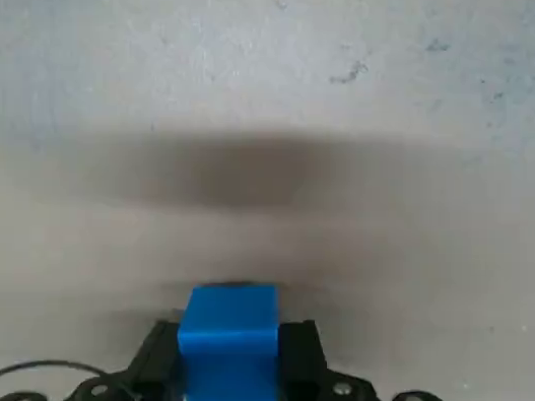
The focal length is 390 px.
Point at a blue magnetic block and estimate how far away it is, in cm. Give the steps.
Position in the image: (229, 349)
Edge pixels: (179, 348), (277, 348)
Size in pixels = 277 - 179 = 98 px
True size ≈ 3.2 cm
Depth = focal length · true size / size in pixels = 390 · 3.2 / 98 = 12.7 cm
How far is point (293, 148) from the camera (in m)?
0.159
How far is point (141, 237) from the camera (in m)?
0.168
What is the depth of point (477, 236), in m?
0.169
